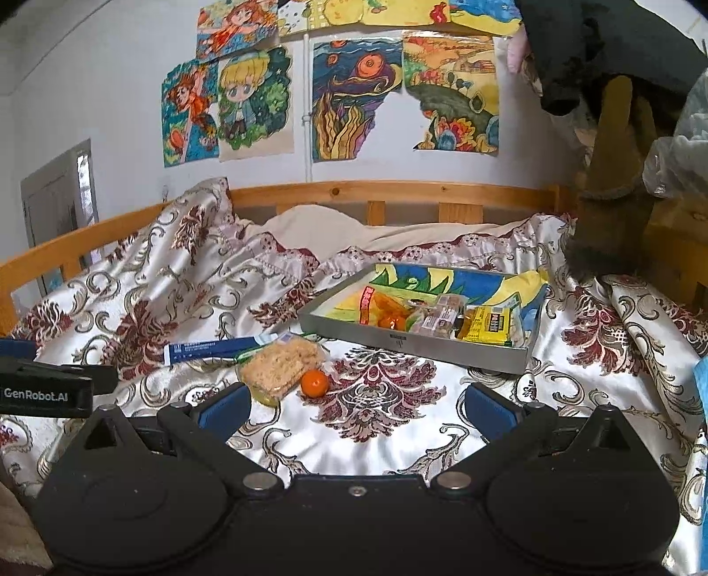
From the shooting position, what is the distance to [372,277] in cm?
69.1

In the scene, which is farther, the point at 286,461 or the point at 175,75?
the point at 175,75

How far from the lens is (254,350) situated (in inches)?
17.79

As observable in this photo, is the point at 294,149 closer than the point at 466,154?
No

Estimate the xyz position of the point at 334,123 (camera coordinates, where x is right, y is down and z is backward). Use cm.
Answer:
(-6.6, -51.1, -83.1)

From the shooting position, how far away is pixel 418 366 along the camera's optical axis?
40.9 cm

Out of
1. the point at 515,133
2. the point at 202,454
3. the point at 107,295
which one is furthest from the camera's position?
the point at 515,133

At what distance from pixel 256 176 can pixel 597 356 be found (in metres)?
0.969

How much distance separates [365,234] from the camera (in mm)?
806

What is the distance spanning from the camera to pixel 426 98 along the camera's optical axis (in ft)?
2.498

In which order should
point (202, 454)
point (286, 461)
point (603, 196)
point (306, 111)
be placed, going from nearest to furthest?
point (202, 454)
point (286, 461)
point (603, 196)
point (306, 111)

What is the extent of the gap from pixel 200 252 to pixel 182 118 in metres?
0.588

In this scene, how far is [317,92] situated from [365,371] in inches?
31.31

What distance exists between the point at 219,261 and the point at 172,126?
2.128 feet

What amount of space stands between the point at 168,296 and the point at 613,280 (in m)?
0.740

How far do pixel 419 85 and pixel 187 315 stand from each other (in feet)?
2.644

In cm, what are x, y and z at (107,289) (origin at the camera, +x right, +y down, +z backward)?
(-42.4, -2.7, -44.3)

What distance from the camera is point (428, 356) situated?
0.417 m

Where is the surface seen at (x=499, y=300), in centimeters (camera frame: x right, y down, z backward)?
(24.4, -0.9, -53.8)

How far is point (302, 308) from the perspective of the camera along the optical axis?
21.19 inches

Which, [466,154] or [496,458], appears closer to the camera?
[496,458]

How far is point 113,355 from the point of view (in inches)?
13.86

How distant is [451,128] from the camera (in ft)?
2.574
